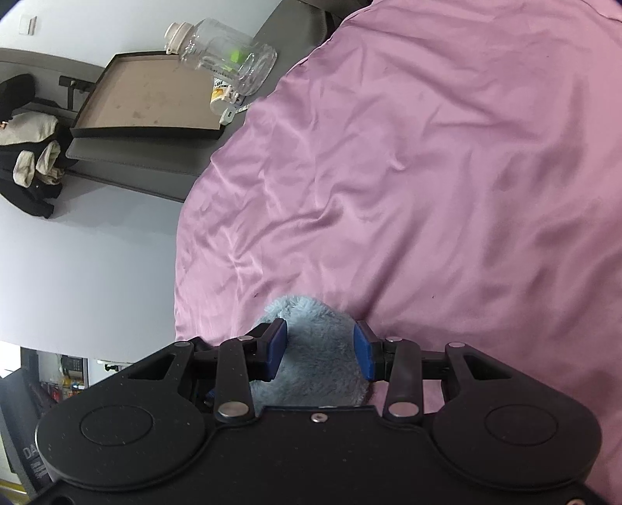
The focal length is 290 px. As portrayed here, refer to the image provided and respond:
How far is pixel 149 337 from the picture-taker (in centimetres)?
125.2

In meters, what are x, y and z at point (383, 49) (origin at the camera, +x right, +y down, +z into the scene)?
(0.052, -0.168, 0.187)

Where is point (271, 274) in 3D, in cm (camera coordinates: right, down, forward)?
(-4.5, 1.7, 27.4)

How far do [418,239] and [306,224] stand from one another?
111 millimetres

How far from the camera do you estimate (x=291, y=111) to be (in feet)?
0.94

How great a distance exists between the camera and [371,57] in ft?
0.65

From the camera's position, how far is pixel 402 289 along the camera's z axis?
0.538 feet

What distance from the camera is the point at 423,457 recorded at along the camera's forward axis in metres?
0.04

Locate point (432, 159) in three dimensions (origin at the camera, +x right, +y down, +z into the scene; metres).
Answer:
(0.068, -0.058, 0.158)

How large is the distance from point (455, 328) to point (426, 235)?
0.181 feet

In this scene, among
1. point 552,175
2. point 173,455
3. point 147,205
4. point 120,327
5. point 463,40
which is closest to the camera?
point 173,455

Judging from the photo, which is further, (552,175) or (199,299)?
(199,299)

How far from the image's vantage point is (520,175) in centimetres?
11.4

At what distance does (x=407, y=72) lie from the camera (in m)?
0.17

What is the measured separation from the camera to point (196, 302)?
44.1 centimetres

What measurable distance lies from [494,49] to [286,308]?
21.6 cm

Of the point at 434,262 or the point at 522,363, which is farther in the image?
the point at 434,262

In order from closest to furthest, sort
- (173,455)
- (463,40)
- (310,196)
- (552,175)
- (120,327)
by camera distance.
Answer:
(173,455)
(552,175)
(463,40)
(310,196)
(120,327)

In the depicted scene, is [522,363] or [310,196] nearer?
[522,363]

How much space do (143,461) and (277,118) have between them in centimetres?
34.1

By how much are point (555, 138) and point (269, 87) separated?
45.5 centimetres

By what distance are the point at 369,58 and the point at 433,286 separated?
0.624 feet

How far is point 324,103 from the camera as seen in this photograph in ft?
0.79
